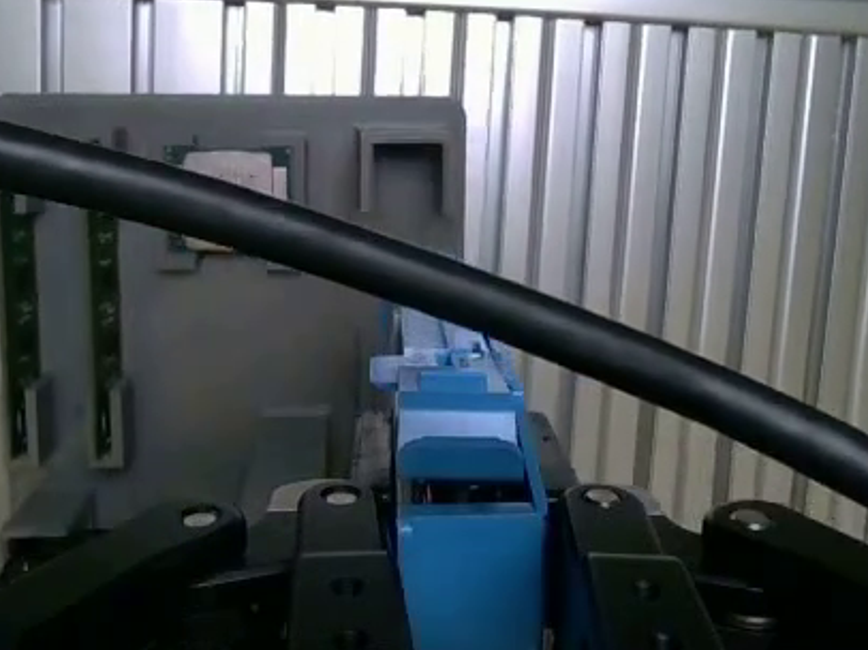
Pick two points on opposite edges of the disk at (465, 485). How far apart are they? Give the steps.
Real span ≈ 2.0 cm
Edges: (393, 495), (542, 476)
Span in the image = √((542 - 393)² + (495 - 476)²) = 150 px
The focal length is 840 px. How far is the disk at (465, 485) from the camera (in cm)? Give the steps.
Depth = focal length × real span / span in the image = 840 × 2.0 / 150 = 11.2 cm
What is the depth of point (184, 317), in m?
0.376
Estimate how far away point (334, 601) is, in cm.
8.2
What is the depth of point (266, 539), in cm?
10.7
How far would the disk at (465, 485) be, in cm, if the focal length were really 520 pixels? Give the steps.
Depth = focal length × real span / span in the image = 520 × 2.0 / 150 = 6.9 cm
